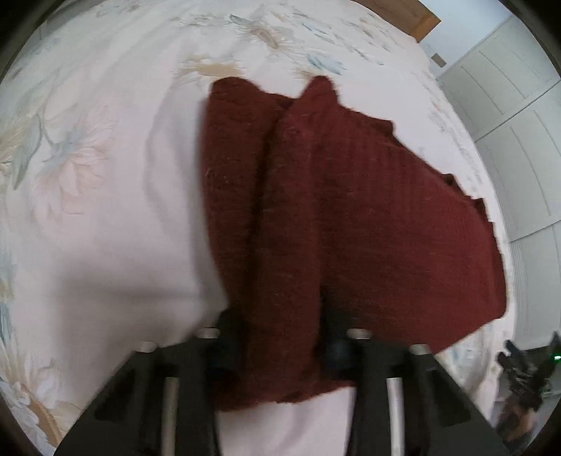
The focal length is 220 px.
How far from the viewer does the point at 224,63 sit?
165mm

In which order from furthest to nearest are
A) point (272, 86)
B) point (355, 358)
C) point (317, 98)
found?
point (272, 86), point (317, 98), point (355, 358)

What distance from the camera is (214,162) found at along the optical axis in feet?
0.390

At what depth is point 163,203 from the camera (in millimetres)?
112

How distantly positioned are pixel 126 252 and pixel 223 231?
0.188 feet

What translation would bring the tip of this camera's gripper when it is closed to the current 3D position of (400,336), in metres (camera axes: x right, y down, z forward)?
(0.090, 0.040, 0.002)

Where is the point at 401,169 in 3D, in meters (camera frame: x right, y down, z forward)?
(0.108, -0.060, 0.167)

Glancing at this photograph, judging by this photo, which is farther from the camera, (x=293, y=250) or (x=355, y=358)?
(x=293, y=250)

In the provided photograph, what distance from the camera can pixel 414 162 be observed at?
17.9 centimetres

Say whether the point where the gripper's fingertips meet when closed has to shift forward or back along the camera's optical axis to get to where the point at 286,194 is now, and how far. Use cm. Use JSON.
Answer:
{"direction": "back", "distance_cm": 2.2}

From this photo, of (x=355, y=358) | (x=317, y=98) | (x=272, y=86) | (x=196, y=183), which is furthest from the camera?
(x=272, y=86)

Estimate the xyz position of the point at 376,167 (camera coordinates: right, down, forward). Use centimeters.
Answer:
(7.7, -5.6, 15.7)

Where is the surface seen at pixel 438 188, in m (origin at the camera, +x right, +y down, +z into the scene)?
(0.172, -0.053, 0.188)

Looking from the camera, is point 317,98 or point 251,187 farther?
point 317,98

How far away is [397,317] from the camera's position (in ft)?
0.442

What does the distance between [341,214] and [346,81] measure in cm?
24.2

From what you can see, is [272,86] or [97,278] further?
[272,86]

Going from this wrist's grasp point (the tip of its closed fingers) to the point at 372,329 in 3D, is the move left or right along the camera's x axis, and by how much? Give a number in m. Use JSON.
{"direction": "right", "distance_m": 0.062}

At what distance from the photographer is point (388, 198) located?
0.151 meters

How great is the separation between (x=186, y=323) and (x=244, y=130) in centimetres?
12.1

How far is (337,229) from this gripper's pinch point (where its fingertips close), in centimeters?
5.4

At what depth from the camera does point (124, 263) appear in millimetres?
94

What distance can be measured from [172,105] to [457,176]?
19.87 inches

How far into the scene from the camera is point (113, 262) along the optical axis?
9.2 centimetres

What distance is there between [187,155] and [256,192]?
55 millimetres

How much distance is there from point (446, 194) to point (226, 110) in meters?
0.241

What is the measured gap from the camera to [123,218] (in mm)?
99
